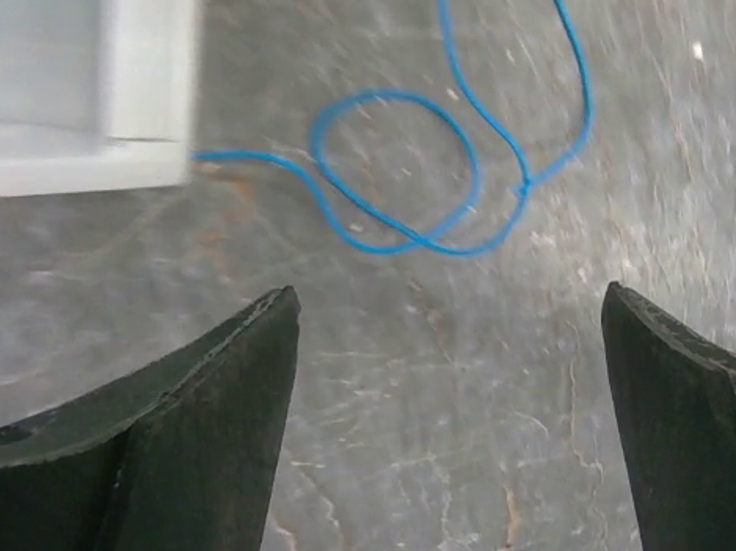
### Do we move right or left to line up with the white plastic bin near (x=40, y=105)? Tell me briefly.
Relative to my fingers, the white plastic bin near (x=40, y=105) is on my left.

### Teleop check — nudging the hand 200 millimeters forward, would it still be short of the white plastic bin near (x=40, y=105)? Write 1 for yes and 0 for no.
0

